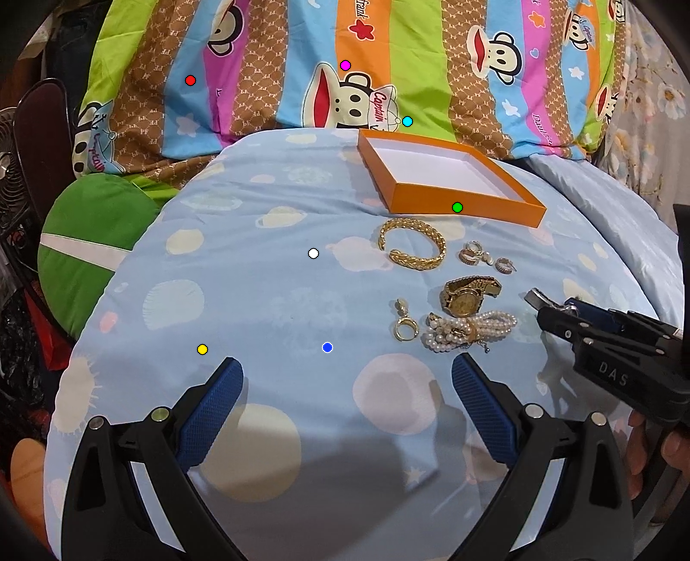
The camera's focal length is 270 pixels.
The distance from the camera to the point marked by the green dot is 24.2 cm.
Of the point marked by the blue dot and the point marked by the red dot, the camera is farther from the point marked by the red dot.
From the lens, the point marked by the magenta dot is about 43.5 cm away.
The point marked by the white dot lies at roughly 19.7 cm from the camera.
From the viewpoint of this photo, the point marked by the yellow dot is 13.3 cm away.
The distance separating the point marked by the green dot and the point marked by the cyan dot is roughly 39.7 cm.
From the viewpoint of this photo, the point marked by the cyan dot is 51.4 cm away.
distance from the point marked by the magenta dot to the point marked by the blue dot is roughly 58.0 cm
